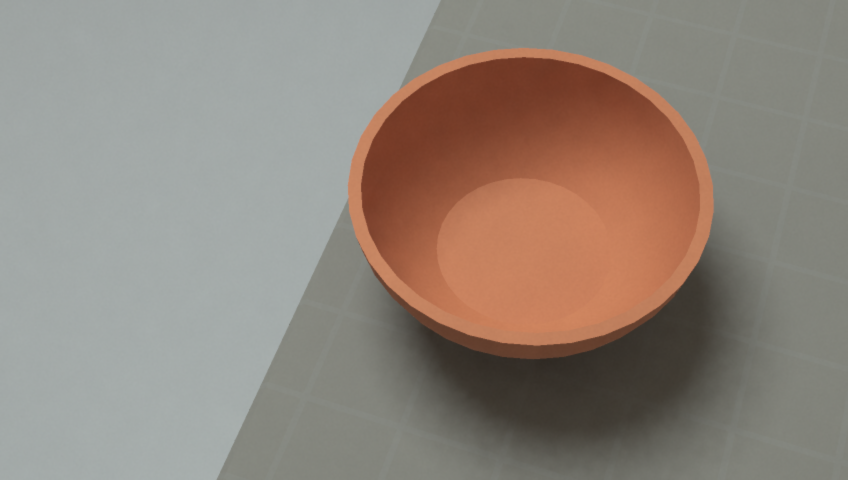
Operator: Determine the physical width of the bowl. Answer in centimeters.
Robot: approx. 8.2 cm
